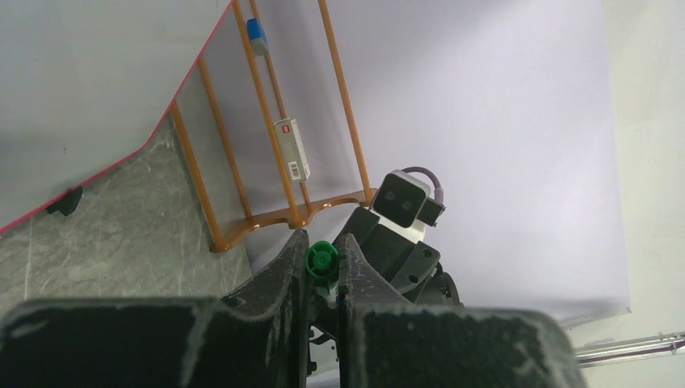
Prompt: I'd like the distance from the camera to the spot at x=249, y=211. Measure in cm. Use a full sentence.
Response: The camera sees the spot at x=249, y=211 at a depth of 78.5 centimetres.

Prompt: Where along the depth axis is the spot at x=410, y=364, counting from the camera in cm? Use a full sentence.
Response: Measured from the camera, the spot at x=410, y=364 is 3.1 centimetres away.

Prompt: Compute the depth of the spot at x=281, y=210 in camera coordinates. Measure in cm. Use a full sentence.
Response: The spot at x=281, y=210 has a depth from the camera of 73.2 centimetres.

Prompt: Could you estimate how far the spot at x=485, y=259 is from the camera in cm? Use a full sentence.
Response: The camera is separated from the spot at x=485, y=259 by 81.2 centimetres.

